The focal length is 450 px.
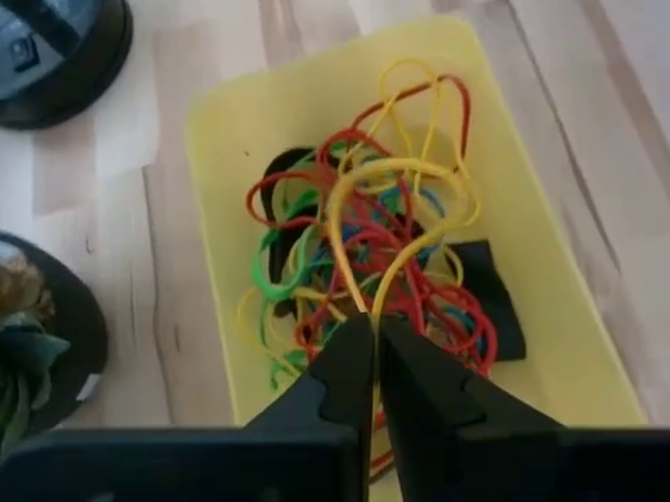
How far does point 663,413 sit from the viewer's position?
190 mm

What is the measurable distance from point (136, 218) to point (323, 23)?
6.41 inches

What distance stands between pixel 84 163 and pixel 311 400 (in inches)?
10.75

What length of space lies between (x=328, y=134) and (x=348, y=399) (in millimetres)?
188

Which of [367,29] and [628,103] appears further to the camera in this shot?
[367,29]

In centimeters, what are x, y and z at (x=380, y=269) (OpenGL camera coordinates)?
(1.9, -0.8, -18.9)

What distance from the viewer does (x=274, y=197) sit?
227 mm

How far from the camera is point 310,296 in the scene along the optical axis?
188 mm

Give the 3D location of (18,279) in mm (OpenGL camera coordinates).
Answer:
(-133, -12, -188)

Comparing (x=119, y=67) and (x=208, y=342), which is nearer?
(x=208, y=342)

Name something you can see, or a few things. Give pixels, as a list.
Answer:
- yellow band [376, 209]

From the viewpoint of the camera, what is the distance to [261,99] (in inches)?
8.17

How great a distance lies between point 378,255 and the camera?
19.1 cm

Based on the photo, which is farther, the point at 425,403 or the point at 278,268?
the point at 278,268

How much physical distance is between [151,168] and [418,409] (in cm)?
24.5

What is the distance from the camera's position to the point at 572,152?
0.749ft

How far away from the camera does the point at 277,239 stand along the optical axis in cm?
21.3

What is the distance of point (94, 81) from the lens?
283mm
